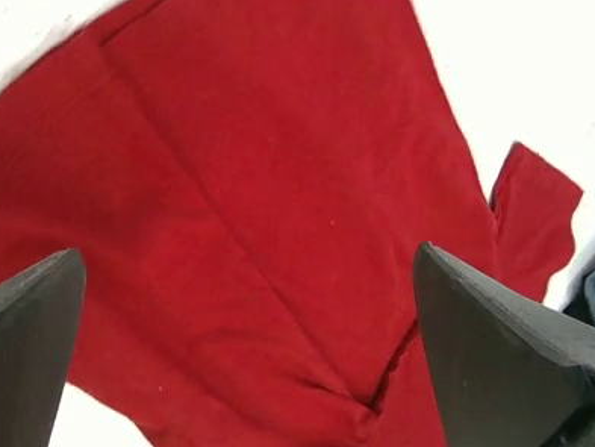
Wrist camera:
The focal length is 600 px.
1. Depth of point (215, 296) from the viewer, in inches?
Depth: 13.9in.
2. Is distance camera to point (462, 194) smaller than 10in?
no
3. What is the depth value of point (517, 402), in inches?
Approximately 3.7in.
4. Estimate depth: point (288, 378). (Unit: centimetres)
Point (288, 378) sits about 41.9cm away.
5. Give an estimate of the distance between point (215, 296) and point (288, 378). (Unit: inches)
The distance is about 4.0in.
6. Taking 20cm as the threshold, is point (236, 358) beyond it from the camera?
yes
